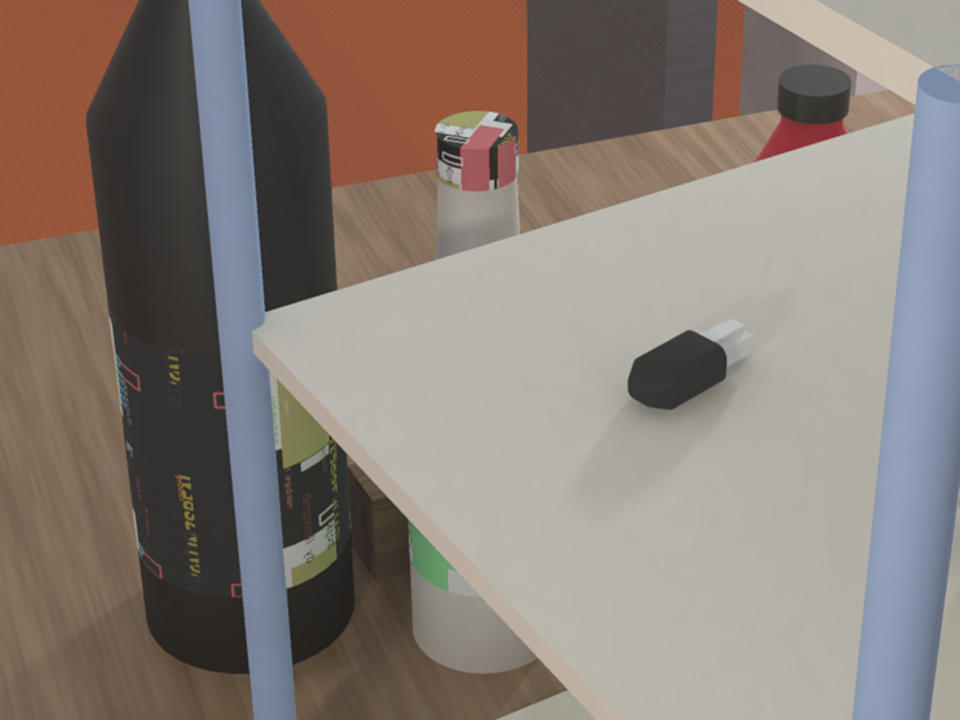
Q: Along the viewing direction, how far away is the spot at pixel [257, 40] in cm?
A: 79.0
Q: what is distance of the spot at pixel [542, 215] to the camera
In cm, please.
A: 122.4
Q: Say the depth of the spot at pixel [270, 167]. In cm, please.
A: 79.2
Q: What distance is there between the plug at [687, 365] and the spot at pixel [360, 430] in cm?
A: 9.9
Q: In this picture, how far from the camera is the spot at pixel [18, 317] in cm?
A: 114.2
Q: Which object, the spot at pixel [360, 430] or the spot at pixel [190, 571], has more distance to the camera?
A: spot at pixel [190, 571]
Q: Estimate, in the real 3D scene, the distance from the spot at pixel [270, 167] to the spot at pixel [592, 346]. In cm, please.
A: 15.6
Q: Is distance camera to the plug at [687, 365] smaller than 100 centimeters?
A: Yes
